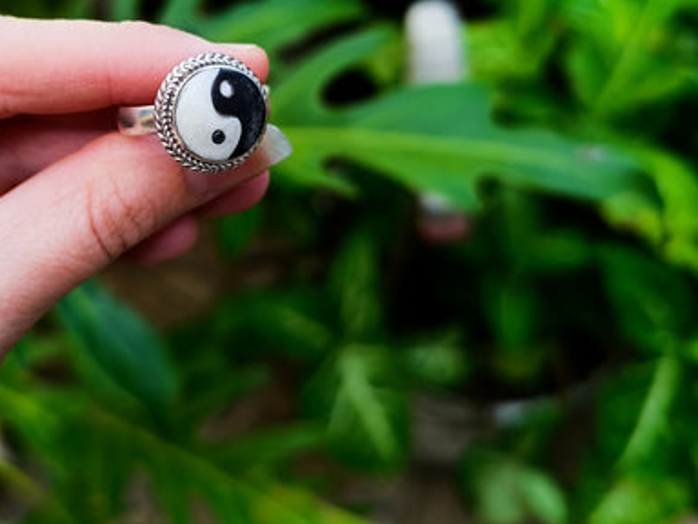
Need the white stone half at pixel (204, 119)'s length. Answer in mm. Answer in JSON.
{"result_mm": 11}

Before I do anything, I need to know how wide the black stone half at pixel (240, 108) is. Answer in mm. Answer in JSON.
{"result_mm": 6}

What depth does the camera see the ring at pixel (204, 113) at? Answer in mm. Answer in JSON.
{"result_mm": 163}

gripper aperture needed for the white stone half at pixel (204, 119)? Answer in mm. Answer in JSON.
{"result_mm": 8}

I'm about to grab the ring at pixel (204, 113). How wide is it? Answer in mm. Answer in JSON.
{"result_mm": 15}

